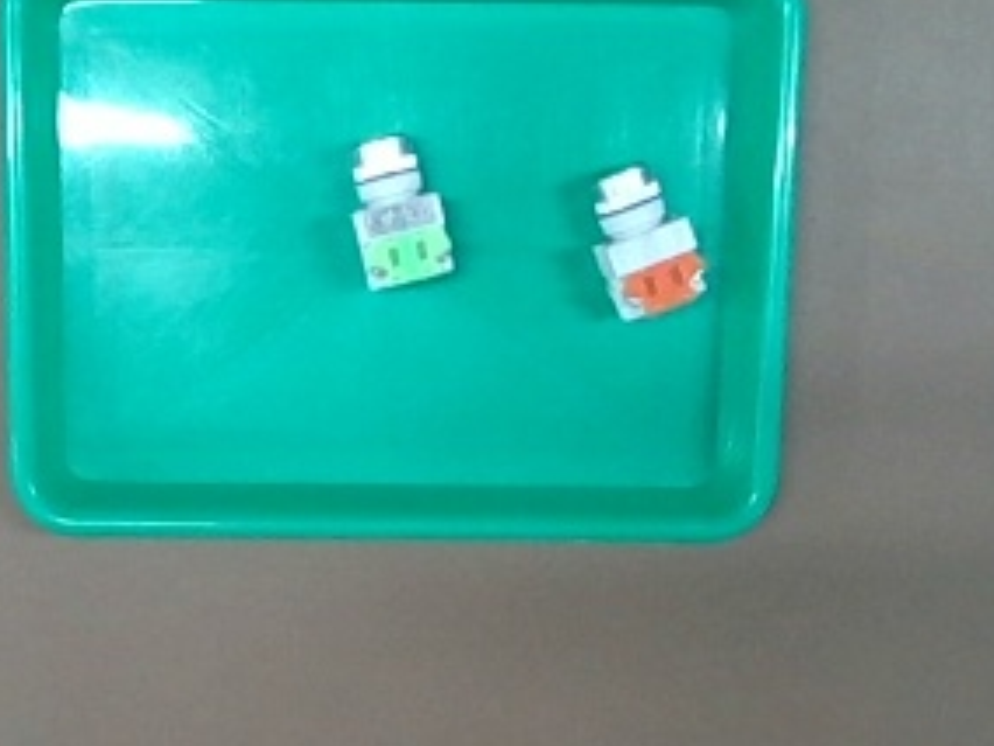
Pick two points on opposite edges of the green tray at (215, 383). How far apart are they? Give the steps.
Actual span ≈ 33.5 cm
Edges: (10, 237), (790, 243)
Span in the image = √((790 − 10)² + (243 − 237)²) = 780 px
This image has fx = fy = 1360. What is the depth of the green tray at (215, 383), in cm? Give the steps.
Distance from the camera = focal length × actual span ÷ span in the image = 1360 × 33.5 ÷ 780 = 58.4 cm
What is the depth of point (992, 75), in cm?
59.3
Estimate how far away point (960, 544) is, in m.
0.63
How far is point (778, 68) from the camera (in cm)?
56.9
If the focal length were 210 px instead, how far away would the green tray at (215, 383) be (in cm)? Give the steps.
Distance from the camera = focal length × actual span ÷ span in the image = 210 × 33.5 ÷ 780 = 9.0 cm
